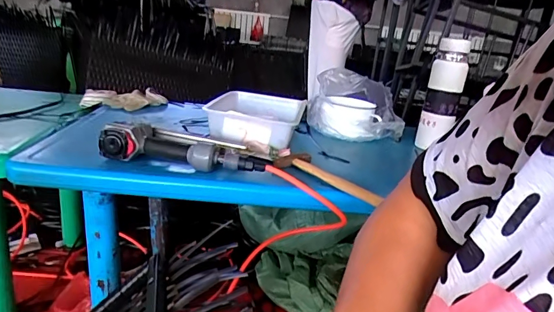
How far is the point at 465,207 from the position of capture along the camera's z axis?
0.28m

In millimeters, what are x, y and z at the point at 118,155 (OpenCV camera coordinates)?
(-276, 0, 691)

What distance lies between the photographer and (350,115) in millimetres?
1014

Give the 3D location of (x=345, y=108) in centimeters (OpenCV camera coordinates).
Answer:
(17.6, -12.4, 102.5)

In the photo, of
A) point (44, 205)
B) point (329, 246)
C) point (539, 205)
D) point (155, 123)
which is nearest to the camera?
point (539, 205)

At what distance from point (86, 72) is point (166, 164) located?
1.10 meters

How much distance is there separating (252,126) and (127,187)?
1.028 ft

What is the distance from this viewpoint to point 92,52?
1.67 m

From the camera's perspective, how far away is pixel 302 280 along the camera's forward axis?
109.7cm

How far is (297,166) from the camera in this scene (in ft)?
2.54

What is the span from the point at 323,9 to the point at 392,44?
40.7 centimetres

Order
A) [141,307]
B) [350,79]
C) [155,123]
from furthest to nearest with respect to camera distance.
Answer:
[350,79] → [155,123] → [141,307]

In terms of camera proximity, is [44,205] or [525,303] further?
[44,205]

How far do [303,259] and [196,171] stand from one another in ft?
1.99

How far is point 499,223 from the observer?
21.5 centimetres

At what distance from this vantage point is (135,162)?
71.5cm

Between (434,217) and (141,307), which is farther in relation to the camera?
(141,307)

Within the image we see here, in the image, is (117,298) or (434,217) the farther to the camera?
(117,298)

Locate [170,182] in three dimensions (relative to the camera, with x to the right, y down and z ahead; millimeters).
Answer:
(-180, 45, 670)

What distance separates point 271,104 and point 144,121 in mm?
336

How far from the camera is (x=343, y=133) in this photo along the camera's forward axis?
3.310 ft

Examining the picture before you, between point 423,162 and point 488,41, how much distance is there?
157.7 cm

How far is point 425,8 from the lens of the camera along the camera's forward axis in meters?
1.44
